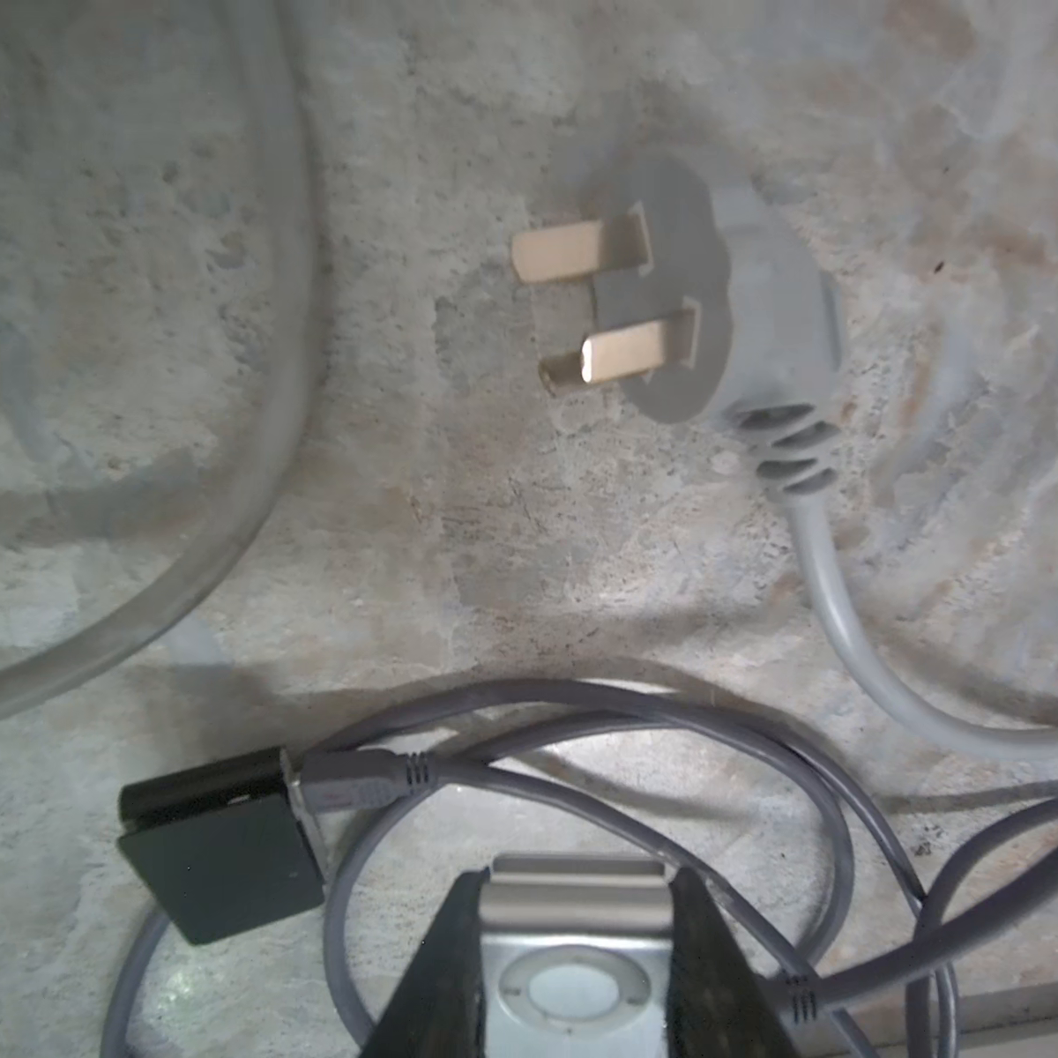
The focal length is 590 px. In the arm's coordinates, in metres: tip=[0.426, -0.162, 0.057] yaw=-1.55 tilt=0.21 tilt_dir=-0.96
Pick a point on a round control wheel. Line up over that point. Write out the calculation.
Round control wheel: pixel (574, 994)
Where the gripper would land: (580, 890)
Offset right in the image ~ -0.004 m
Offset up in the image ~ 0.002 m
Image right, in the arm's axes = (cos(yaw), sin(yaw)) = (cos(-1.55), sin(-1.55)) = (0.021, -1.000)
Image up, in the arm's axes = (-sin(yaw), cos(yaw)) = (1.000, 0.021)
Move = offset right * image right + offset up * image up = -0.004 * (0.021, -1.000) + 0.002 * (1.000, 0.021) = (0.002, 0.004) m
Goal = tip + move = (0.426, -0.162) + (0.002, 0.004) = (0.428, -0.158) m
Distance to move = sqrt(0.002**2 + 0.004**2) = 0.004 m
Lined up already (within 0.02 m)? 0.004 < 0.02, so yes
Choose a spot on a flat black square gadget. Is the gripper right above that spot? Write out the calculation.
Flat black square gadget: pixel (217, 847)
Where the gripper would land: (580, 890)
Offset right in the image ~ -0.063 m
Offset up in the image ~ -0.005 m, ignoring height (the point only appears above the landing spot because of the viewpoint)
Image right, in the arm's axes = (cos(yaw), sin(yaw)) = (cos(-1.55), sin(-1.55)) = (0.021, -1.000)
Image up, in the arm's axes = (-sin(yaw), cos(yaw)) = (1.000, 0.021)
Move = offset right * image right + offset up * image up = -0.063 * (0.021, -1.000) + (-0.005) * (1.000, 0.021) = (-0.006, 0.063) m
Goal = tip + move = (0.426, -0.162) + (-0.006, 0.063) = (0.420, -0.099) m
Distance to move = sqrt((-0.006)**2 + 0.063**2) = 0.063 m
Lined up (within 0.02 m)? 0.063 >= 0.02, so no
